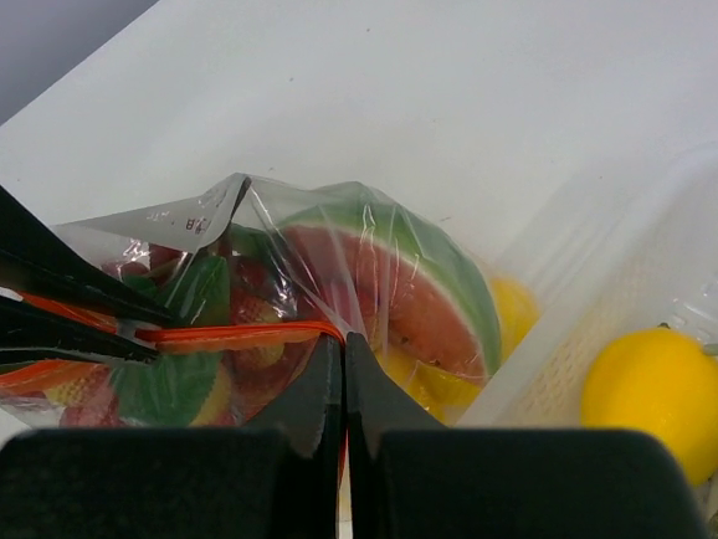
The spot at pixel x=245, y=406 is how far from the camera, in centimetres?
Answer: 17.2 cm.
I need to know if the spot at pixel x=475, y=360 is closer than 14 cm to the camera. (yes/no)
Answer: No.
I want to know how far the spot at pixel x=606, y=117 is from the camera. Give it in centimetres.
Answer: 38.4 cm.
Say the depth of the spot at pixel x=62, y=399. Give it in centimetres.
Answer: 15.9 cm.
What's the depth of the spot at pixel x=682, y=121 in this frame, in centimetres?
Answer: 37.0 cm.
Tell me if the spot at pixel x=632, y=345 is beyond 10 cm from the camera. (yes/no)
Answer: Yes.
